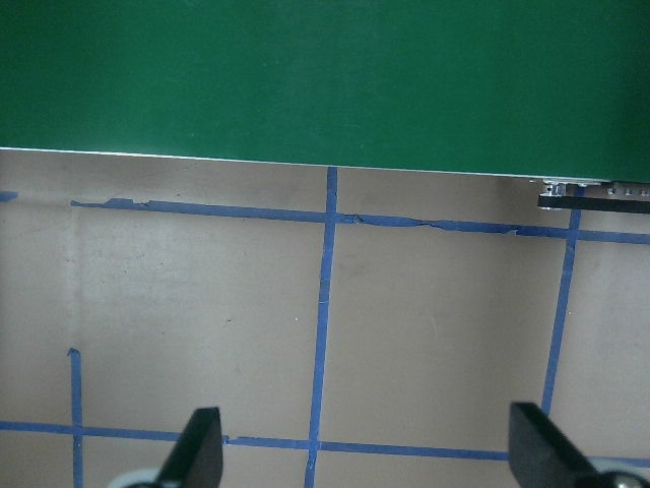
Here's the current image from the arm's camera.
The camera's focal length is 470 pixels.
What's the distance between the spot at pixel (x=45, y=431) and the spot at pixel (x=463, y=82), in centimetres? 53 centimetres.
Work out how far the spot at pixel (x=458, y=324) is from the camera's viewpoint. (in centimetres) 48 centimetres.
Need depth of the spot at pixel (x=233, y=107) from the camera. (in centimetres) 37 centimetres.
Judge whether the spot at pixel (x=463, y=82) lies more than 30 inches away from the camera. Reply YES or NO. NO.
